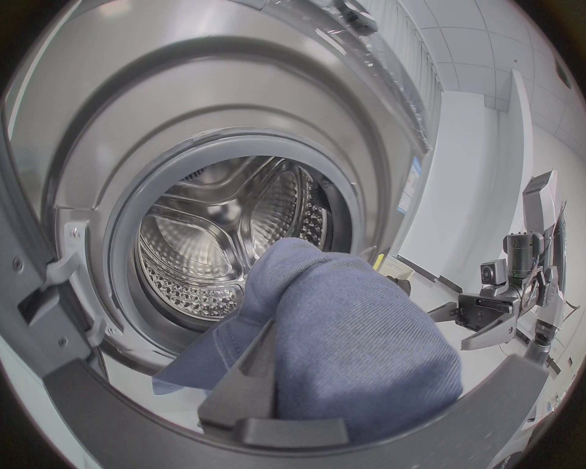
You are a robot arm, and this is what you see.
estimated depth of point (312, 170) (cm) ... 15
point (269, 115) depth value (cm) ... 11
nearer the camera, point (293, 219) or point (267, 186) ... point (267, 186)
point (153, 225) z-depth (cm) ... 32
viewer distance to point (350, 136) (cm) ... 15
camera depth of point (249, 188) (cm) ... 40
